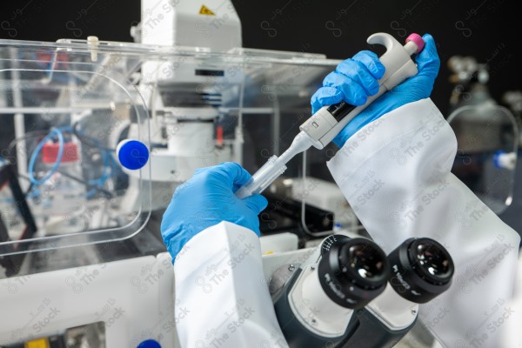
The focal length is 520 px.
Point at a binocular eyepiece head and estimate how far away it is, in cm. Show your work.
Pixel: (377, 270)
Edges: (317, 270), (453, 270)
Apparent size = 453 - 317 = 136 px
Real size ≈ 10.6 cm
Depth = focal length * real size / apparent size = 520 * 10.6 / 136 = 40.5 cm
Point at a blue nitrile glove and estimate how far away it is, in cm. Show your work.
Pixel: (366, 84)
Edges: (311, 109), (439, 64)
Apparent size = sqrt((439 - 311)^2 + (109 - 64)^2) = 136 px
Real size ≈ 15.1 cm
Depth = focal length * real size / apparent size = 520 * 15.1 / 136 = 57.7 cm
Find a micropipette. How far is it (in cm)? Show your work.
Pixel: (340, 111)
Edges: (237, 197), (420, 38)
Apparent size = sqrt((420 - 237)^2 + (197 - 38)^2) = 242 px
Real size ≈ 26.6 cm
Depth = focal length * real size / apparent size = 520 * 26.6 / 242 = 57.2 cm
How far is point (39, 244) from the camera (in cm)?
62.5
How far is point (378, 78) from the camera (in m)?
0.576
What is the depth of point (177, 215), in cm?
53.7
